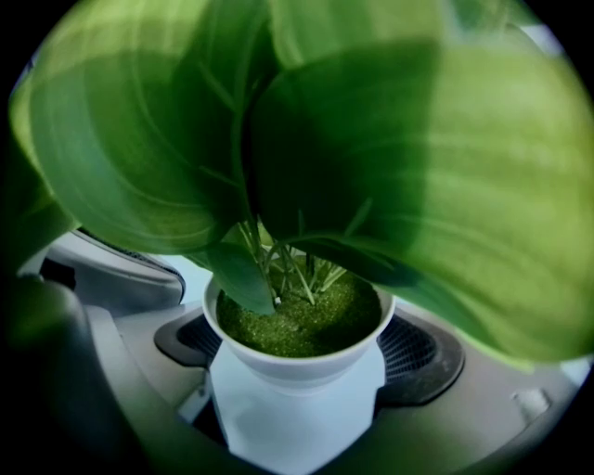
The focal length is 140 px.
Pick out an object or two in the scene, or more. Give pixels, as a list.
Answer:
- potted plant (297, 334)

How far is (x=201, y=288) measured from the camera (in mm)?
212

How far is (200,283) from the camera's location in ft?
0.744

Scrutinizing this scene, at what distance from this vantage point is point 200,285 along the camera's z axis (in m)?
0.221
